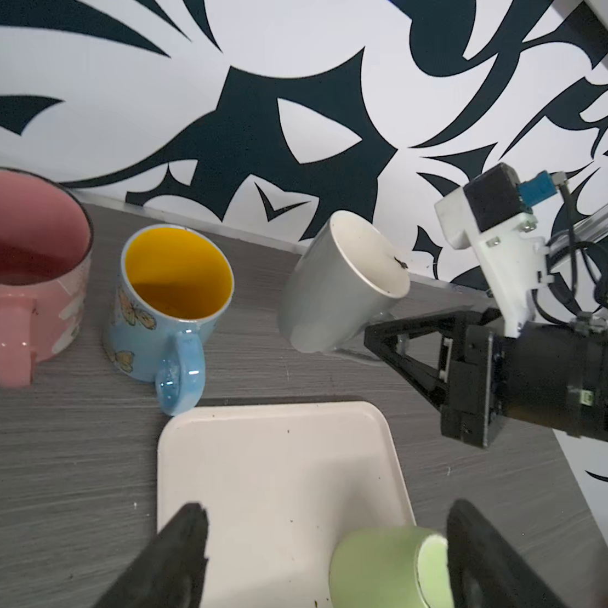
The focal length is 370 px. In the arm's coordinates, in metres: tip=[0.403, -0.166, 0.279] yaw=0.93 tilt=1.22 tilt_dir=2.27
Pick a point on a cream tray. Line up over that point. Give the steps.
Cream tray: at (273, 455)
Going straight down, the gripper lands at: (131, 599)
Error right in the image ~ 0.101 m
Error up in the image ~ 0.114 m
Image right, in the arm's axes = (cos(yaw), sin(yaw)) = (cos(0.93), sin(0.93)) = (0.598, 0.802)
Image up, in the arm's axes = (-sin(yaw), cos(yaw)) = (-0.802, 0.598)
Move = error right * image right + error up * image up = 0.101 * (0.598, 0.802) + 0.114 * (-0.802, 0.598) = (-0.031, 0.149) m
New position = tip + move = (0.403, -0.166) + (-0.031, 0.149) = (0.372, -0.017) m
Distance to move = sqrt((-0.031)**2 + 0.149**2) = 0.152 m
Lined up before moving (within 0.02 m)? 0.152 >= 0.02, so no
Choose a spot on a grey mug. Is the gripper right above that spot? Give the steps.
Grey mug: at (344, 282)
Going straight down, the gripper lands at: (131, 599)
Error right in the image ~ 0.054 m
Error up in the image ~ 0.156 m
Image right, in the arm's axes = (cos(yaw), sin(yaw)) = (cos(0.93), sin(0.93)) = (0.598, 0.802)
Image up, in the arm's axes = (-sin(yaw), cos(yaw)) = (-0.802, 0.598)
Move = error right * image right + error up * image up = 0.054 * (0.598, 0.802) + 0.156 * (-0.802, 0.598) = (-0.093, 0.137) m
New position = tip + move = (0.403, -0.166) + (-0.093, 0.137) = (0.310, -0.029) m
Distance to move = sqrt((-0.093)**2 + 0.137**2) = 0.166 m
Lined up (within 0.02 m)? 0.166 >= 0.02, so no
